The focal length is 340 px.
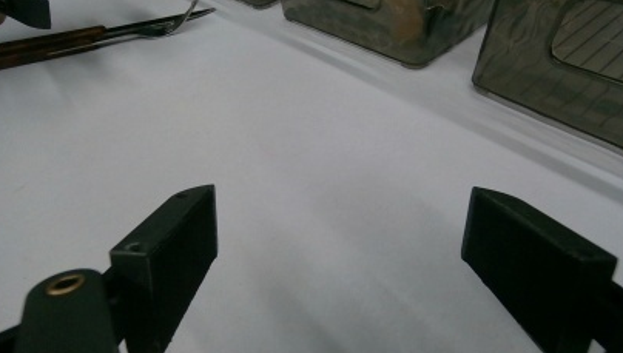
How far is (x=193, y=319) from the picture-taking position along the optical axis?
13.1cm

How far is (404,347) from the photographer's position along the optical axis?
116 mm

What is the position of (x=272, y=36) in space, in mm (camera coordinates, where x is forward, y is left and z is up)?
(286, 34, 120)

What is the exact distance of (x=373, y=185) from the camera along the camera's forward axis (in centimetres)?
16.6

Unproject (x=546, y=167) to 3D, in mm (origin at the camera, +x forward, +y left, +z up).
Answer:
(162, -113, 4)

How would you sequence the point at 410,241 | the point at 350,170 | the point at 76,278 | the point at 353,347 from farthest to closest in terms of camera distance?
the point at 350,170 > the point at 410,241 > the point at 353,347 > the point at 76,278

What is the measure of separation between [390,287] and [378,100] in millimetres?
120

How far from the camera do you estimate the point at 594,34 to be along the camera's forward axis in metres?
0.224

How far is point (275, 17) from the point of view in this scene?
0.310 metres

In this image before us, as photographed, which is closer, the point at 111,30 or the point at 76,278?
the point at 76,278

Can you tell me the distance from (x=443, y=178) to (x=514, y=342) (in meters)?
0.075

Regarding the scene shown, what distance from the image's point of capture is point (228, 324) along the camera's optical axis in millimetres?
129

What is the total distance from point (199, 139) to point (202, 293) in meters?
0.101

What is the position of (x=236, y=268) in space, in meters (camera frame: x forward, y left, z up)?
(0.144, 0.032, -0.040)

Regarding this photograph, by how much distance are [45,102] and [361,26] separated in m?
0.249

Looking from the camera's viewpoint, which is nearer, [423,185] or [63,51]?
[423,185]

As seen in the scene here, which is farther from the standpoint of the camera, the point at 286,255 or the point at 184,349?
the point at 286,255

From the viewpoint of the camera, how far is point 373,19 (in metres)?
0.228

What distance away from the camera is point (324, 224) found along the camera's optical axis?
154 mm

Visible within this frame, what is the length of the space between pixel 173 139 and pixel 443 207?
16.1 cm

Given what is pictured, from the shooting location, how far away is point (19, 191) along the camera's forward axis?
19.3cm

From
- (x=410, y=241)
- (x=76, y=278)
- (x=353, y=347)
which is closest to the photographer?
(x=76, y=278)

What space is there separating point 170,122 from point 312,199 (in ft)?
0.393
